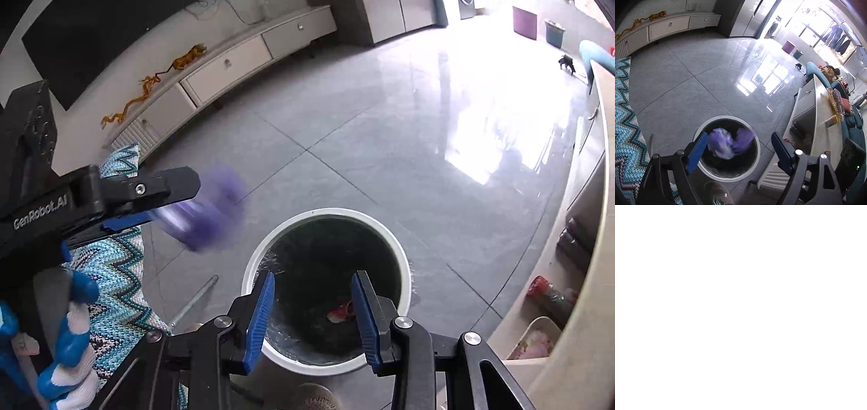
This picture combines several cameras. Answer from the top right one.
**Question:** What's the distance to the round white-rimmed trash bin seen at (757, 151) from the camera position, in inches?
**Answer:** Approximately 13.1 in.

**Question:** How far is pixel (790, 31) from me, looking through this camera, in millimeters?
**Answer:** Approximately 2190 mm.

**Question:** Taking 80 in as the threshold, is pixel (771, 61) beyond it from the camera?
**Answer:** Nope.

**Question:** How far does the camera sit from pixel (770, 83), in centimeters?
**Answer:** Approximately 105.5 cm.

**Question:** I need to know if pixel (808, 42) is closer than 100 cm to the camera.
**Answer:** Nope.

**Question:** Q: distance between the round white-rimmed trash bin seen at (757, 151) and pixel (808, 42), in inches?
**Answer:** Approximately 142.9 in.

